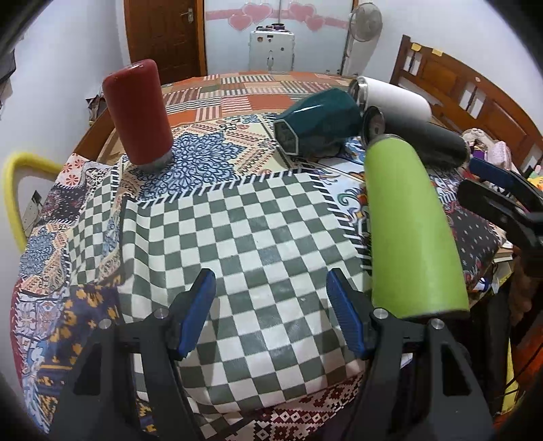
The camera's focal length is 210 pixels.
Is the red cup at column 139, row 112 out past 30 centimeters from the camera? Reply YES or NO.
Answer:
NO
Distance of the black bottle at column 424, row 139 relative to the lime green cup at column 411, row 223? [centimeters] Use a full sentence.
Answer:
The estimated distance from the black bottle at column 424, row 139 to the lime green cup at column 411, row 223 is 17.7 centimeters.
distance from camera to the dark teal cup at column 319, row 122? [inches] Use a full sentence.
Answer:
The camera is separated from the dark teal cup at column 319, row 122 by 7.4 inches.
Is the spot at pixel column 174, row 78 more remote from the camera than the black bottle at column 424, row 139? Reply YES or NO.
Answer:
YES
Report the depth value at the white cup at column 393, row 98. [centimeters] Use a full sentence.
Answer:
The distance between the lens and the white cup at column 393, row 98 is 22.8 centimeters.
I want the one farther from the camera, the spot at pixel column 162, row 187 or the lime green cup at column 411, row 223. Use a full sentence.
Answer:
When the spot at pixel column 162, row 187 and the lime green cup at column 411, row 223 are compared by camera distance, the farther is the spot at pixel column 162, row 187.
